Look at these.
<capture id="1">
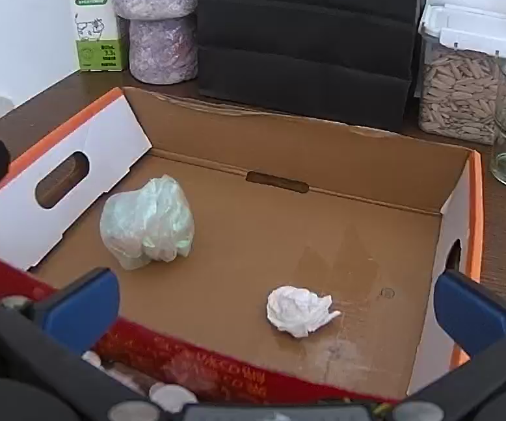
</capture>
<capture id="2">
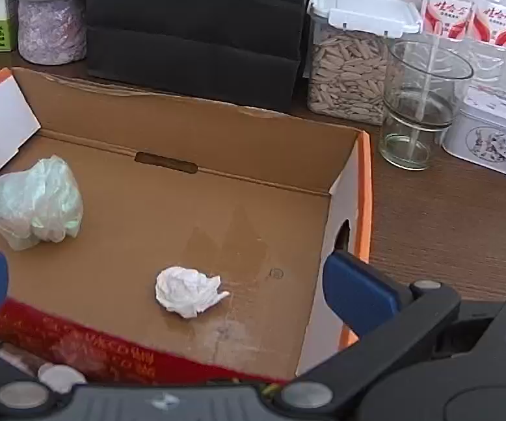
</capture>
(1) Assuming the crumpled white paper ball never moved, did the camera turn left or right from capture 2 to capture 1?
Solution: left
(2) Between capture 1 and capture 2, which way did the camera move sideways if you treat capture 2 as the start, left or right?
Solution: left
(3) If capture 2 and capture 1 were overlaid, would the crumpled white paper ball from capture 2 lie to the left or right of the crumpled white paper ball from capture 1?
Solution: left
